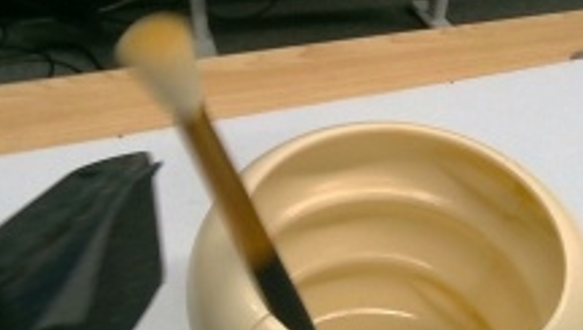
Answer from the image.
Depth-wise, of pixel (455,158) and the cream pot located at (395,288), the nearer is pixel (455,158).
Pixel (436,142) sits 17.5 cm from the camera.
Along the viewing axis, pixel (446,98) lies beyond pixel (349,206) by 16.2 cm.
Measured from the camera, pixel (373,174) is 18.5 cm away.
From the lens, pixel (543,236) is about 15.1 cm away.
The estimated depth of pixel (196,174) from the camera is 30.2 cm.
